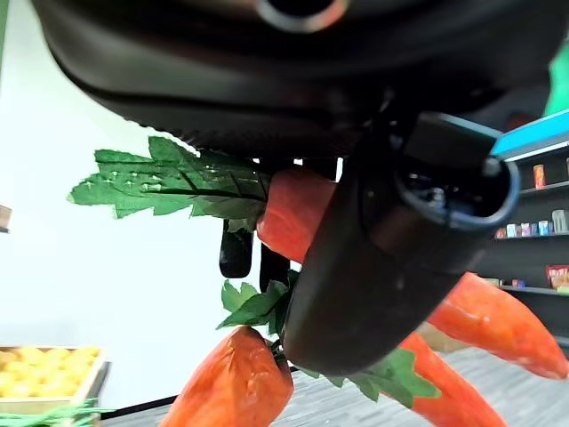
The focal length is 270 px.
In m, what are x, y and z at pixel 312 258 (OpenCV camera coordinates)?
(0.004, 0.009, 0.074)

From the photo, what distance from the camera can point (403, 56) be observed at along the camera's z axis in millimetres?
49

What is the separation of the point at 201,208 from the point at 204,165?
0.016 m

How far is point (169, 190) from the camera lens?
8.6 cm

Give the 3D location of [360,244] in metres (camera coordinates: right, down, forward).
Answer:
(0.014, 0.004, 0.061)

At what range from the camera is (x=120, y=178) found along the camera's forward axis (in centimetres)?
8.3

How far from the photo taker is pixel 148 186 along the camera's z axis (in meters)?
0.085

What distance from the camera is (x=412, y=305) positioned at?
0.062m

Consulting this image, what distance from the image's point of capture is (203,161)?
85 millimetres

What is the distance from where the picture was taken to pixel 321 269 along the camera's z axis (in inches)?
2.79

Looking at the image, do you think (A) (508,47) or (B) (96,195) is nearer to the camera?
(A) (508,47)

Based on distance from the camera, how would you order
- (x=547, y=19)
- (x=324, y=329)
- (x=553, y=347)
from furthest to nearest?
(x=553, y=347) > (x=324, y=329) > (x=547, y=19)

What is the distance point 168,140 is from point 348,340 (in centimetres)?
7.7

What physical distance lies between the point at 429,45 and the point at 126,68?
5.6 cm

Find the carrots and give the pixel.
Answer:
(480, 315)

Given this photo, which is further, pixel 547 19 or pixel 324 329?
pixel 324 329

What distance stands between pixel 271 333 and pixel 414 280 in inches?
2.46

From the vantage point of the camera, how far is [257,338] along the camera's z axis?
3.78 inches
